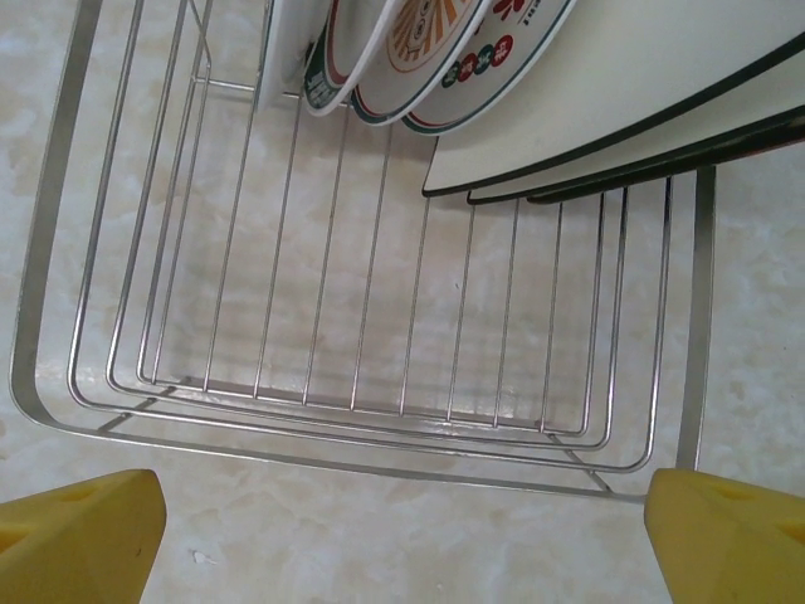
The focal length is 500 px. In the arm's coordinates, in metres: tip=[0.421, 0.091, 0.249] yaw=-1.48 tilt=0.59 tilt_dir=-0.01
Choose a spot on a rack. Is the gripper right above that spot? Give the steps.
Rack: at (315, 451)
Where the gripper would land: (378, 409)
Error right in the image ≈ -0.041 m
Error up in the image ≈ -0.027 m
Image right, in the arm's axes = (cos(yaw), sin(yaw)) = (cos(-1.48), sin(-1.48)) = (0.091, -0.996)
Image up, in the arm's axes = (-sin(yaw), cos(yaw)) = (0.996, 0.091)
Move = error right × image right + error up × image up = -0.041 × (0.091, -0.996) + (-0.027) × (0.996, 0.091) = (-0.031, 0.038) m
Target = tip + move = (0.421, 0.091) + (-0.031, 0.038) = (0.390, 0.129) m
Distance to move = √((-0.031)² + 0.038²) = 0.049 m
Lined up (within 0.02 m)? 0.049 ≥ 0.02, so no
